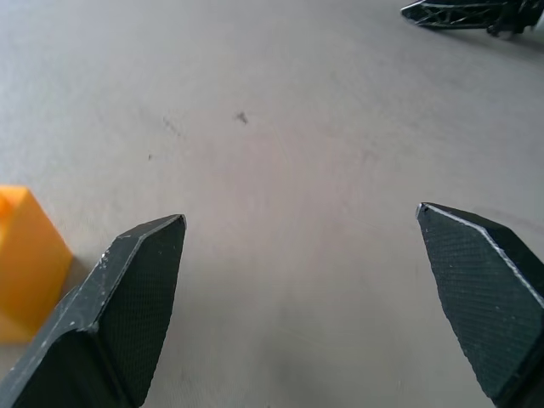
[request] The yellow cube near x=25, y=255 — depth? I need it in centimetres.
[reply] 9.4 cm.
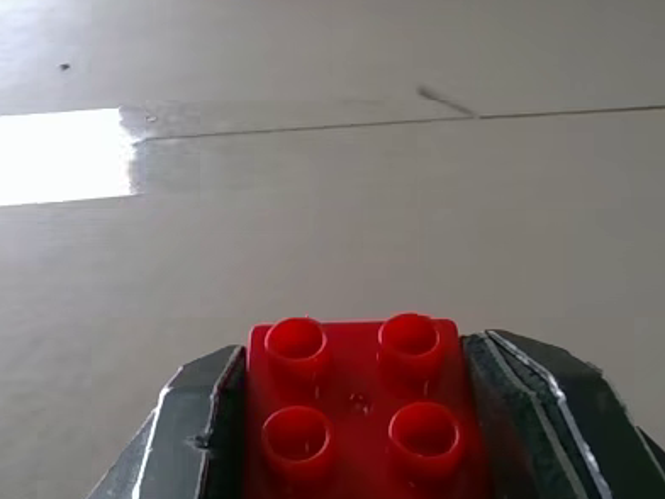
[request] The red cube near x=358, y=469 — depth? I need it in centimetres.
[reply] 7.7 cm.
